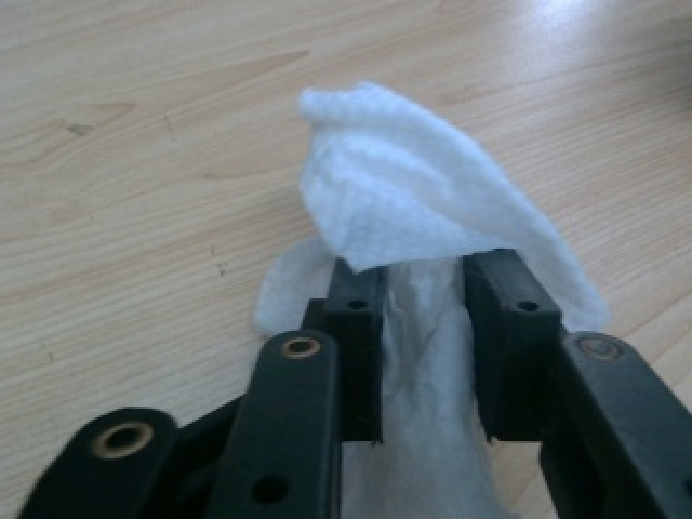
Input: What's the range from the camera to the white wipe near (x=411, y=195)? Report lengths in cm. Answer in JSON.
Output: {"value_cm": 9.4}
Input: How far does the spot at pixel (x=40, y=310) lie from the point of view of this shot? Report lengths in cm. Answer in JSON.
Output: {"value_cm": 14.1}
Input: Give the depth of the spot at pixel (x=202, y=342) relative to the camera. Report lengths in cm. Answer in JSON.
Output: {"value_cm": 13.1}
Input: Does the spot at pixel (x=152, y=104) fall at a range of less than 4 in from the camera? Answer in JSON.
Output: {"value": false}
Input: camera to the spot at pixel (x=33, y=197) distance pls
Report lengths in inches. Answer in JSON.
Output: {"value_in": 6.5}
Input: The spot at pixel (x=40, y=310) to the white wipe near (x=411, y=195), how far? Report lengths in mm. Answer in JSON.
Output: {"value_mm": 115}
